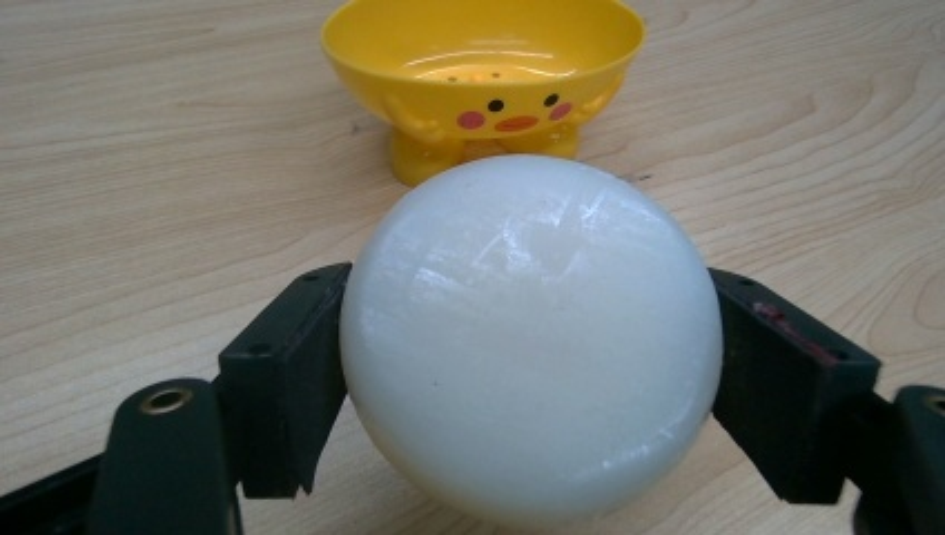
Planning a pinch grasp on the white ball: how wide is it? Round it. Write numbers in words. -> Six centimetres.
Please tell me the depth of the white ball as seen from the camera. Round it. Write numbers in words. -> Seven centimetres.
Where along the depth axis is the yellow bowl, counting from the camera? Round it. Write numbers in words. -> Twenty-two centimetres.
